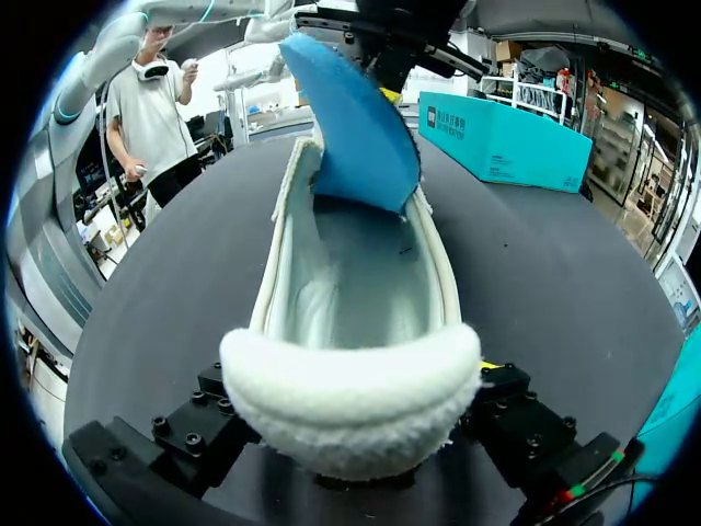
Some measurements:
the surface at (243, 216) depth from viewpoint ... 0.279 meters
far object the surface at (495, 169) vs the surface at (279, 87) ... the surface at (279, 87)
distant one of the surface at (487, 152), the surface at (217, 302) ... the surface at (487, 152)
